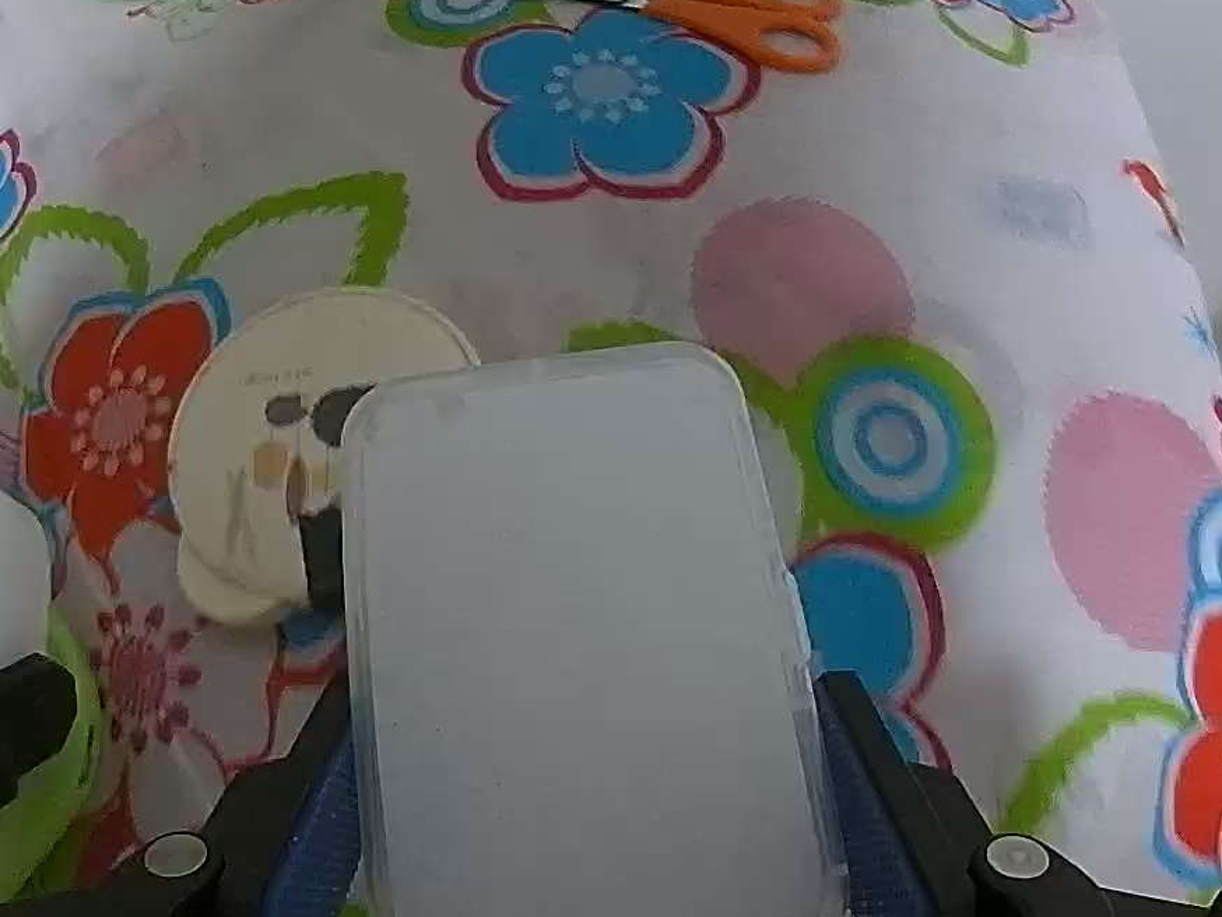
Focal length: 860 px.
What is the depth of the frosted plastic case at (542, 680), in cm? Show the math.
Real span ~ 5.6 cm
Endpoints: (353, 706), (806, 646)
Span in pixels = sqrt((806 - 353)**2 + (706 - 646)**2) = 457 px
Distance from the camera = focal length * real span / span in pixels = 860 * 5.6 / 457 = 10.5 cm
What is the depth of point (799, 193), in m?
0.210
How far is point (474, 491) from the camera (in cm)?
11.0
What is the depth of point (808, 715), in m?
0.098
